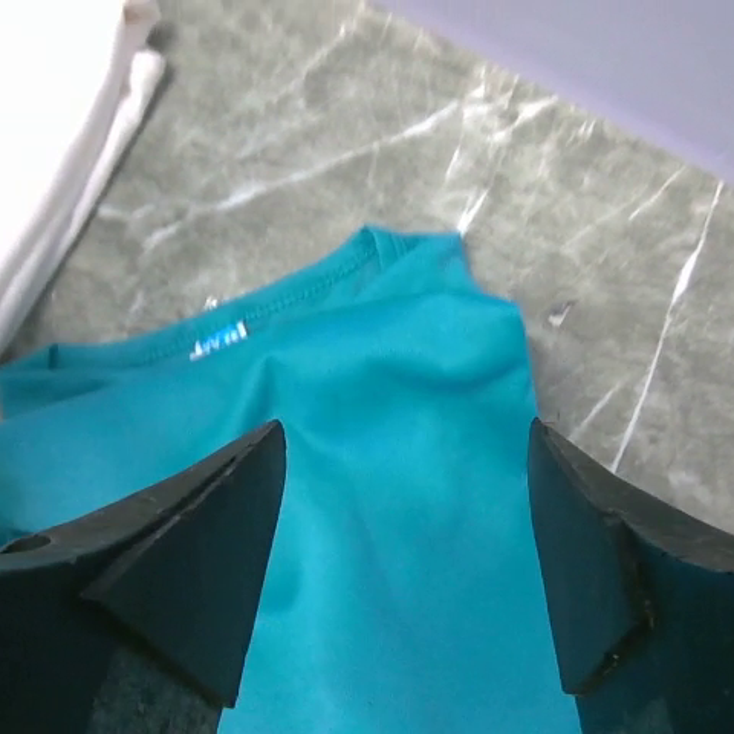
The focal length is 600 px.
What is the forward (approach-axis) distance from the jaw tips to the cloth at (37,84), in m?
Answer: 0.194 metres along the approach axis.
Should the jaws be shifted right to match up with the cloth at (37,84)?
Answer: no
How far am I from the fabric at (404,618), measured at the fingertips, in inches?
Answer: I'd put it at 4.0 inches.
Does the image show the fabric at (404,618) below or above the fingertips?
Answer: In the image, the fabric at (404,618) is below the fingertips.
